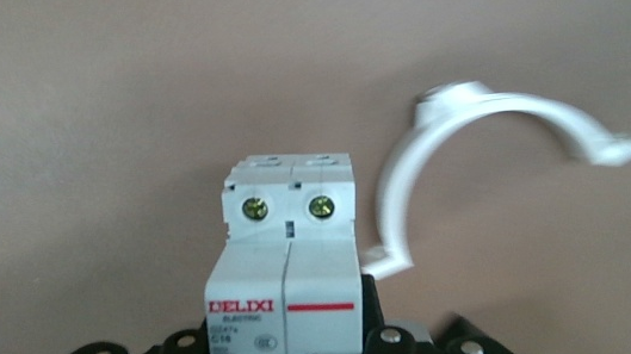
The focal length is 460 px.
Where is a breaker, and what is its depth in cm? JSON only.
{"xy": [283, 290], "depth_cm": 10.7}
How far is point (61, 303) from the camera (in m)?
0.253
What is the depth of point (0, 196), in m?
0.238
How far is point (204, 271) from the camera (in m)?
0.253
